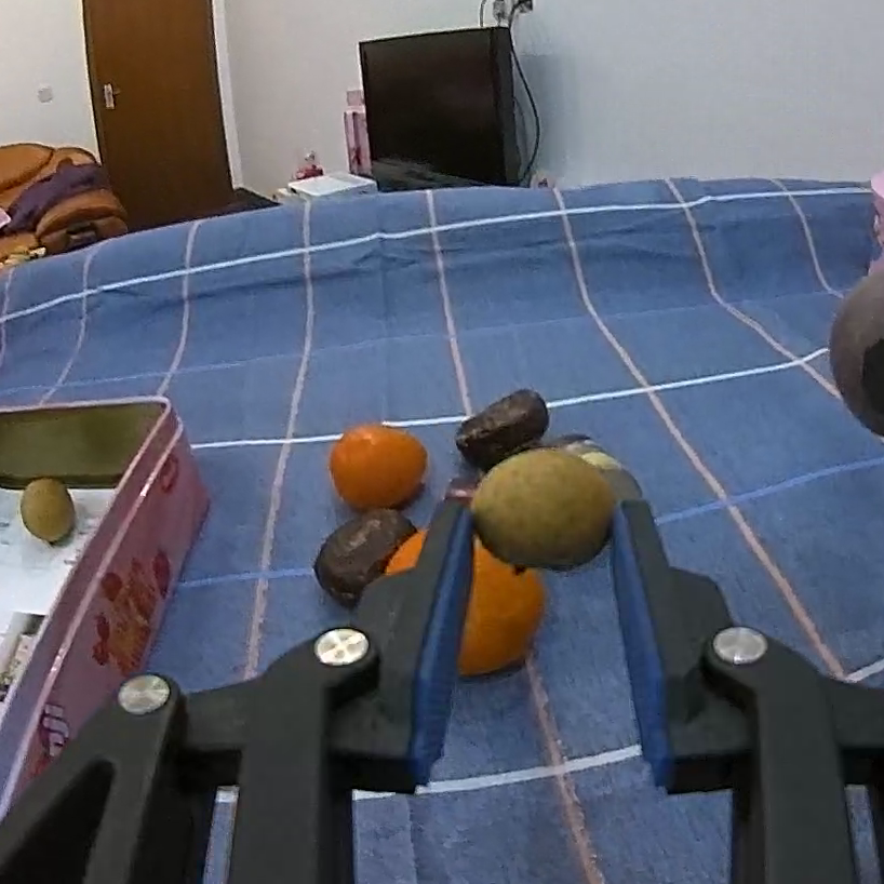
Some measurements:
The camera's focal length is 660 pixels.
1. Any idea how wide the small round green-brown fruit is, in centimeters?
approx. 2.7 cm
2. Which would the camera see as farther away: the blue checked tablecloth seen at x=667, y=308 or the open pink tin box?
the blue checked tablecloth
3. the depth at the small round green-brown fruit, in centimeters?
approx. 11.6 cm
